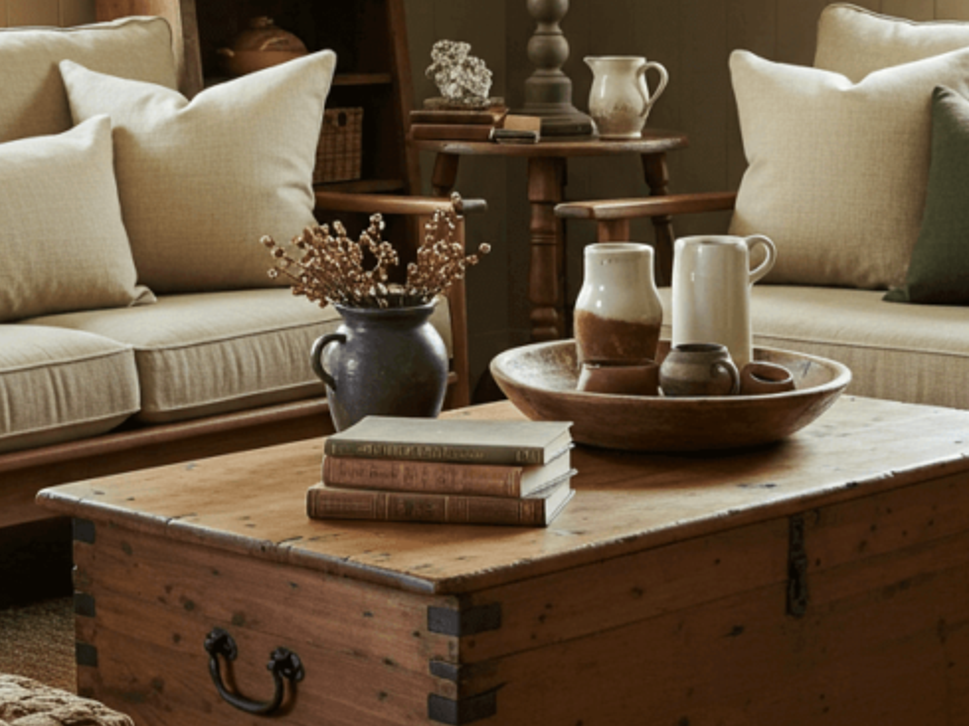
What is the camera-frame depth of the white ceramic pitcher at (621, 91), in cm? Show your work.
Opposite edges: (590, 87), (666, 87)
Actual span across the line of sight ≈ 16.5 cm
Span in pixels = 666 − 590 = 76 px
Focal length ≈ 2320 px
Depth = focal length × actual span / span in pixels = 2320 × 16.5 / 76 = 503.7 cm
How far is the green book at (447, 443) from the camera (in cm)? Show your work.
Opposite edges: (328, 437), (571, 443)
Actual span across the line of sight ≈ 27.7 cm
Span in pixels = √((571 − 328)² + (443 − 437)²) = 243 px
Depth = focal length × actual span / span in pixels = 2320 × 27.7 / 243 = 264.5 cm
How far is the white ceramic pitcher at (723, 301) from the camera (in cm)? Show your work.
Opposite edges: (737, 236), (737, 366)
Actual span across the line of sight ≈ 17.0 cm
Span in pixels = 366 − 236 = 130 px
Depth = focal length × actual span / span in pixels = 2320 × 17.0 / 130 = 303.4 cm
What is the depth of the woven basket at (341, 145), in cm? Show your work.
Opposite edges: (339, 107), (337, 183)
Actual span across the line of sight ≈ 17.5 cm
Span in pixels = √((339 − 337)² + (183 − 107)²) = 76 px
Depth = focal length × actual span / span in pixels = 2320 × 17.5 / 76 = 534.2 cm
